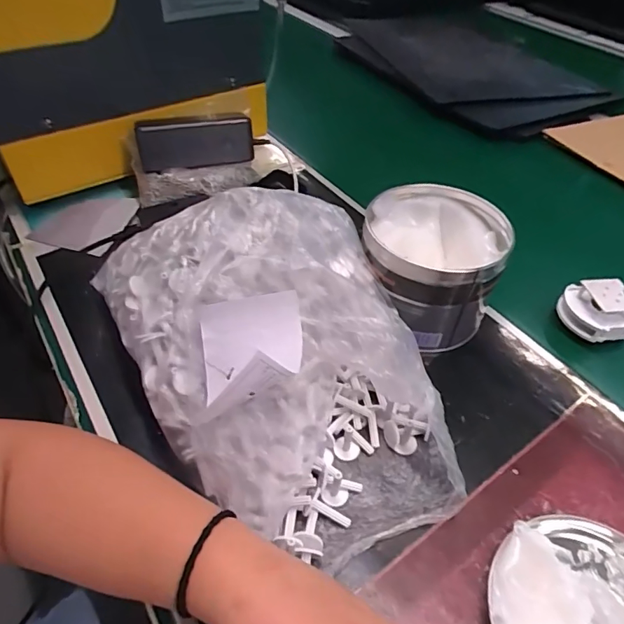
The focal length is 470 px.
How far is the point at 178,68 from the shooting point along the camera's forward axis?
2.078ft

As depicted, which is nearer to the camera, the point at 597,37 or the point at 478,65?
the point at 478,65

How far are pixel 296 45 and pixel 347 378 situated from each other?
75.4 cm

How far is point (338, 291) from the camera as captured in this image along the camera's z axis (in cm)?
36.9

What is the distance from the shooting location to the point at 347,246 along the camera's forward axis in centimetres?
40.1

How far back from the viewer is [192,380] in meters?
0.350

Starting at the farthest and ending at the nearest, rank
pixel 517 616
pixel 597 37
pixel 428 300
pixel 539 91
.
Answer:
pixel 597 37 → pixel 539 91 → pixel 428 300 → pixel 517 616

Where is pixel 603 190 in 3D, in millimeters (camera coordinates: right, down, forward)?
(424, -176, 679)

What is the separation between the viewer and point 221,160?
542 mm

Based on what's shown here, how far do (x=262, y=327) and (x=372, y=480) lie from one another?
5.57 inches

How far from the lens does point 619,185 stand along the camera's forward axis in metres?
0.679

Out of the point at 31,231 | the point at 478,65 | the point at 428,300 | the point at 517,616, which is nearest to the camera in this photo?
the point at 517,616

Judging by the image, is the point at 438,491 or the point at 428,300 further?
the point at 428,300

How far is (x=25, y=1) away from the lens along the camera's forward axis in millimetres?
332

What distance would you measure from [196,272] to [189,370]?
74 millimetres

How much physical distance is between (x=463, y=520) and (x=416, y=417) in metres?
0.080

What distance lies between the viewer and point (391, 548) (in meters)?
0.319

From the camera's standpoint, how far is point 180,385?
339 millimetres

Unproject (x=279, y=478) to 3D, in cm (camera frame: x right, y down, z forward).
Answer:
(-2.3, 11.6, 32.5)

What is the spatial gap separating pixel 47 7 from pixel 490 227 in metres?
0.402

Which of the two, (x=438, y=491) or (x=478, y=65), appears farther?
(x=478, y=65)

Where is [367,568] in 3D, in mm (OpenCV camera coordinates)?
(37, 169, 307)

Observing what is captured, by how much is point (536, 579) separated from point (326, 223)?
296 millimetres
